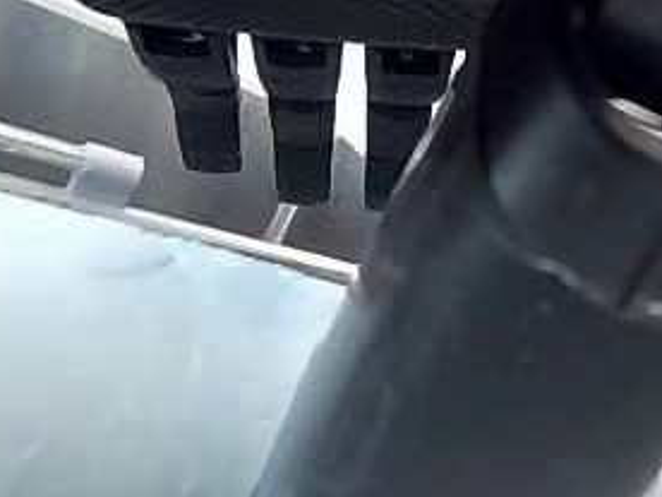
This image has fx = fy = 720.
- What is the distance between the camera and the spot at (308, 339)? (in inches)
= 5.4
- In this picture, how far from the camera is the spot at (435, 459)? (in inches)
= 2.6
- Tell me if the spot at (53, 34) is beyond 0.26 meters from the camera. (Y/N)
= Y.
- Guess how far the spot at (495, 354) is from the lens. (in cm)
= 6.0
